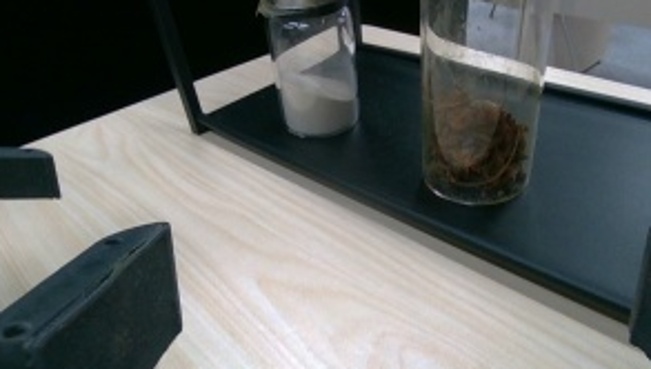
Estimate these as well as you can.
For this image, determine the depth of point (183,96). 38.7 cm from the camera.
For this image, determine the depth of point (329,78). 33.6 cm from the camera.
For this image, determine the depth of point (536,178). 29.1 cm from the camera.
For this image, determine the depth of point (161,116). 44.1 cm from the camera.
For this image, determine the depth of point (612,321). 20.9 cm from the camera.
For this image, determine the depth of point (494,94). 23.8 cm from the camera.
